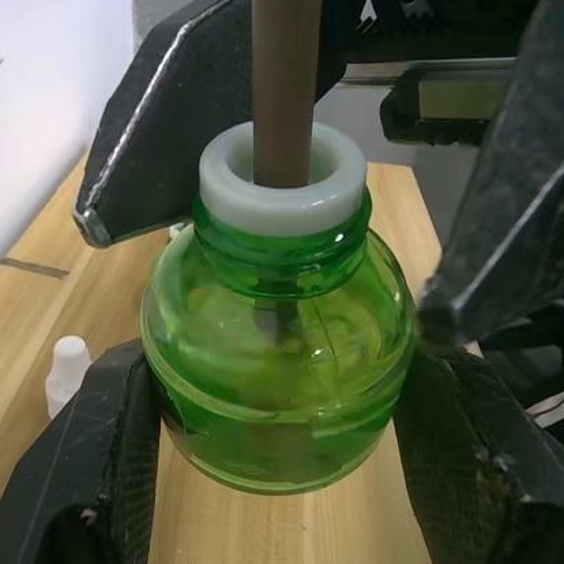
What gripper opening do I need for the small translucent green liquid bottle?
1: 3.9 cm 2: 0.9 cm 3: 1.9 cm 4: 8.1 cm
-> 1
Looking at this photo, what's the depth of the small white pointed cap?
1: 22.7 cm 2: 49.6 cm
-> 1
